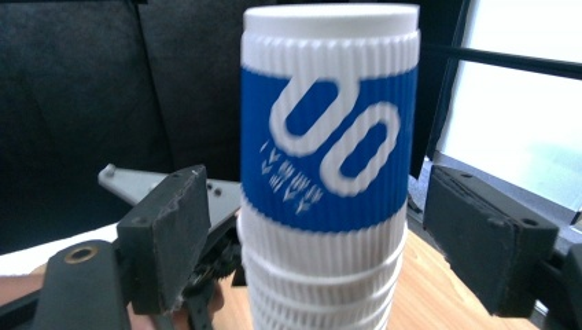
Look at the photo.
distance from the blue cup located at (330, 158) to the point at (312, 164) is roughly 0.2 inches
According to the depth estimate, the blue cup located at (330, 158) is 3.6 inches from the camera.
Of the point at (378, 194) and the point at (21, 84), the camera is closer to the point at (378, 194).
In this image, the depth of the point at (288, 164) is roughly 3.7 inches.
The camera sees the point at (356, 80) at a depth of 3.3 inches.
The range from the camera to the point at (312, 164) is 3.6 inches.
